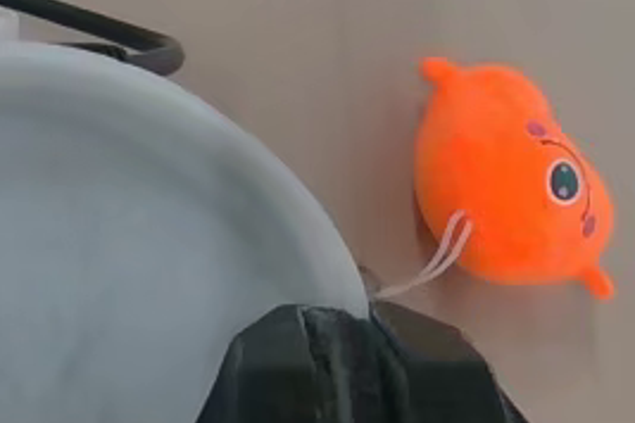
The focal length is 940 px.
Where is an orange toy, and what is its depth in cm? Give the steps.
Pixel: (498, 162)
Edge pixels: (417, 171), (602, 183)
Size in pixels = sqrt((602 - 417)^2 + (183 - 171)^2) = 185 px
Physical size: about 6.6 cm
Distance = focal length * physical size / size in pixels = 940 * 6.6 / 185 = 33.5 cm
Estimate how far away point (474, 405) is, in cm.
7.1
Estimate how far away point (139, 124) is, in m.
0.105
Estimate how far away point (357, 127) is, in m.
0.339
